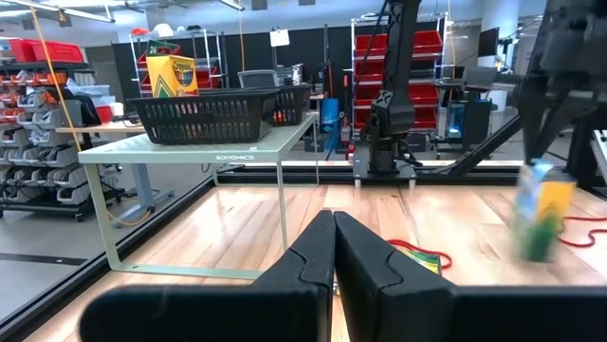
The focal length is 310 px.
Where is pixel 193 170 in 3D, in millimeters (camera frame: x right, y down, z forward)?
(-1229, -34, 3362)

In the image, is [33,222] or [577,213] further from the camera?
[33,222]

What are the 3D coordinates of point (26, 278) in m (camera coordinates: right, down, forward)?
(-1.593, 0.597, 1.730)

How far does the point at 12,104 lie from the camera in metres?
2.279

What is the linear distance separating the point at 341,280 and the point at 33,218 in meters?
3.325

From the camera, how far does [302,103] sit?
45.2 centimetres

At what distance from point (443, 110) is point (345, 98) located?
1204 mm

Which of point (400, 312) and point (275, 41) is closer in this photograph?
point (400, 312)

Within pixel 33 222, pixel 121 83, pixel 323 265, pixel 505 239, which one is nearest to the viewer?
pixel 323 265

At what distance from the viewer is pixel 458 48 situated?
3.674 meters

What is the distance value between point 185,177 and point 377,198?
116.32 inches

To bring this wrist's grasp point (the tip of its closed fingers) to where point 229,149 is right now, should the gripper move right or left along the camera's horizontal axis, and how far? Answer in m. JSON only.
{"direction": "left", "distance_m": 0.090}

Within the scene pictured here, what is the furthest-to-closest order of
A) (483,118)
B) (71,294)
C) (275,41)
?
(275,41)
(483,118)
(71,294)

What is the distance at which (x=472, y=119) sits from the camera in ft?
11.108

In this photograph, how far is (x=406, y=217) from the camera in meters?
0.489

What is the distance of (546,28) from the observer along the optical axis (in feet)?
1.025

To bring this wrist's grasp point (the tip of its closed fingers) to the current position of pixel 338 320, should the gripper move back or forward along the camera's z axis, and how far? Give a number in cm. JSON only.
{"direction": "forward", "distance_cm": 17.9}

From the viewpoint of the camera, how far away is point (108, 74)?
160.37 inches

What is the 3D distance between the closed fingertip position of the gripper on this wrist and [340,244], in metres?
0.023

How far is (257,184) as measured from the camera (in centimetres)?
66.5

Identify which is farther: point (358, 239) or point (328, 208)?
point (328, 208)

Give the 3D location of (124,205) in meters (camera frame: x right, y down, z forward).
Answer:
(-1.552, 0.274, 2.610)

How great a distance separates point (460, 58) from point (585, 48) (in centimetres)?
398.7

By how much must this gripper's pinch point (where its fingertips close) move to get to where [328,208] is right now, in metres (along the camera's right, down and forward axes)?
(0.029, 0.041, 0.425)

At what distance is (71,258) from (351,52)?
3.259 meters

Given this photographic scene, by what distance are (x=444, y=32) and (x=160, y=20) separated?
3.690 metres

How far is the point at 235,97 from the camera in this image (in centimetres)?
32.2
